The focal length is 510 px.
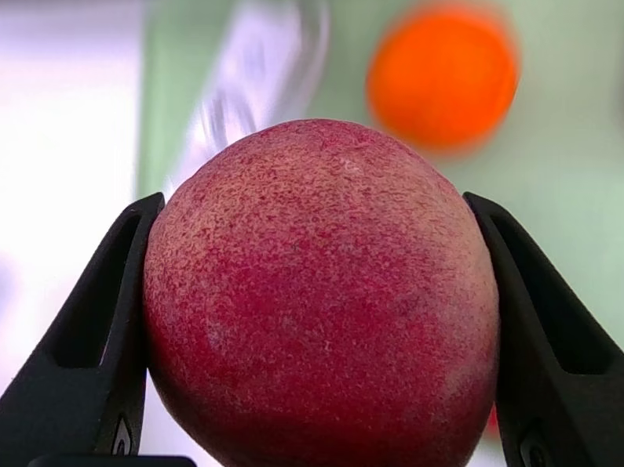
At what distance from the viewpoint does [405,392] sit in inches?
3.29

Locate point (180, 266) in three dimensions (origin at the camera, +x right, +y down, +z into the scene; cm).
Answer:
(-2.4, 0.6, 9.2)

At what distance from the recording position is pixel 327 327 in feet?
0.279

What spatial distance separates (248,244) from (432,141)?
190 millimetres

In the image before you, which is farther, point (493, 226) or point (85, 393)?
point (493, 226)

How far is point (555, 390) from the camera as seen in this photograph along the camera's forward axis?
82mm

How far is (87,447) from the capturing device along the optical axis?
0.068 meters

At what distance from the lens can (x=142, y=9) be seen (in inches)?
15.08

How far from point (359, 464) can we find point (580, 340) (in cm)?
4.4

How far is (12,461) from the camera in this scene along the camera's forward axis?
0.065 metres

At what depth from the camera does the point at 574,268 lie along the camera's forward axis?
0.289 m

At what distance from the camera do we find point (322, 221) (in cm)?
9.0

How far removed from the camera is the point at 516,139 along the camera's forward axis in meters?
0.296

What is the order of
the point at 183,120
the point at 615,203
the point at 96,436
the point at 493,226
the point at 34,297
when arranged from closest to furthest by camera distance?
the point at 96,436
the point at 493,226
the point at 615,203
the point at 183,120
the point at 34,297

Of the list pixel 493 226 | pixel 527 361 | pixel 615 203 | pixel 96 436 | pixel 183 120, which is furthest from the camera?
pixel 183 120

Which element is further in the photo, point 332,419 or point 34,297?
point 34,297

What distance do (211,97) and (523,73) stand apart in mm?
184

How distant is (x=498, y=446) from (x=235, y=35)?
295mm

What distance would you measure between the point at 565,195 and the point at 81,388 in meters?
0.277

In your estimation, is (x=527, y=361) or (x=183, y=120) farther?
(x=183, y=120)

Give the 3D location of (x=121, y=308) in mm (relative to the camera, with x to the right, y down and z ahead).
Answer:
(-35, 14, 92)

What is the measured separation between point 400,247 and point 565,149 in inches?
9.32

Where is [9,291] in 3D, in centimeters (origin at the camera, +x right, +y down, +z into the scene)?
(-28.2, 5.4, 45.1)
